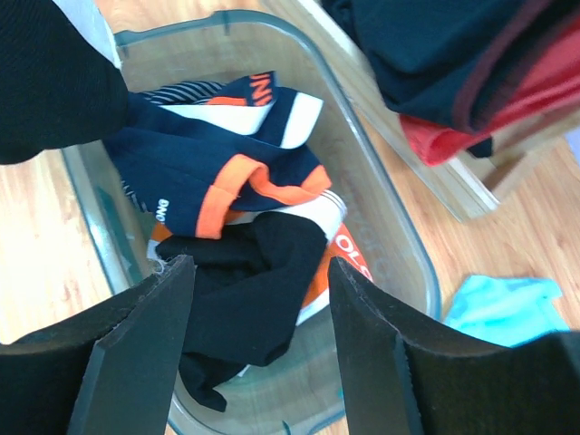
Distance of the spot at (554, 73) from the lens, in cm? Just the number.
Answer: 26.0
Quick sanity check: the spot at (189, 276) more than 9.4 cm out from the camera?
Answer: Yes
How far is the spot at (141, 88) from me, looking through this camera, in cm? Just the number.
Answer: 37.4
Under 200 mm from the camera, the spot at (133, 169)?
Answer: No
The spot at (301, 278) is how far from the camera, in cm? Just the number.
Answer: 28.5
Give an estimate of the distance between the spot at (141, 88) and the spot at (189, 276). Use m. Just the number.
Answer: 0.296
